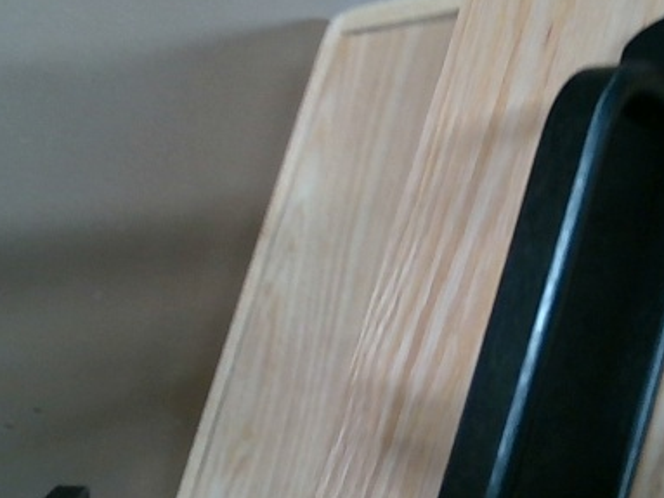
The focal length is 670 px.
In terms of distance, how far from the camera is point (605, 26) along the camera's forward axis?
0.17 metres

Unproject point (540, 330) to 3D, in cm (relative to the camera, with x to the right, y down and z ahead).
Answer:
(3.7, 1.5, 12.1)

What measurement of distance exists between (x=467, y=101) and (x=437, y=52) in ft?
0.37

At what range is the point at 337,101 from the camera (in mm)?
357

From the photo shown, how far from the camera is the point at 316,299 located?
0.33 m

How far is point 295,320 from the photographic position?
13.18 inches

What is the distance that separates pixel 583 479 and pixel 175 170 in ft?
0.86

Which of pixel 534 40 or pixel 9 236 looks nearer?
pixel 534 40

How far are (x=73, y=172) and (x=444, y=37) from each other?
18.5 cm

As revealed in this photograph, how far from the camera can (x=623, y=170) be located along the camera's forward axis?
0.14m

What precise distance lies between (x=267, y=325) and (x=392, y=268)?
0.513ft

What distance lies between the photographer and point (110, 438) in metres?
0.35

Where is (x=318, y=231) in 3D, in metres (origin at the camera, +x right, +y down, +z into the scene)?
(-0.007, -0.009, 0.339)

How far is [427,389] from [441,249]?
40mm

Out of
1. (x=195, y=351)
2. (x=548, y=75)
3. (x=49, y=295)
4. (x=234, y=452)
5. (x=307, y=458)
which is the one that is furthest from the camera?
(x=195, y=351)

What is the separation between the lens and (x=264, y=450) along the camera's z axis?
328 mm

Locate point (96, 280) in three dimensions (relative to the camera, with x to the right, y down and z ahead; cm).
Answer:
(-11.7, 1.6, 33.4)

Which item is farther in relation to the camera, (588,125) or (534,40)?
(534,40)

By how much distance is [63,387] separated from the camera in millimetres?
334

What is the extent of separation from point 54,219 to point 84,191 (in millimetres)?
19

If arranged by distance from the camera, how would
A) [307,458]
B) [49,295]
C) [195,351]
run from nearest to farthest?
[307,458] → [49,295] → [195,351]

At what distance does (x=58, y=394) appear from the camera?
0.33 m

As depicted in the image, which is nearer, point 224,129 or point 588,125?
point 588,125
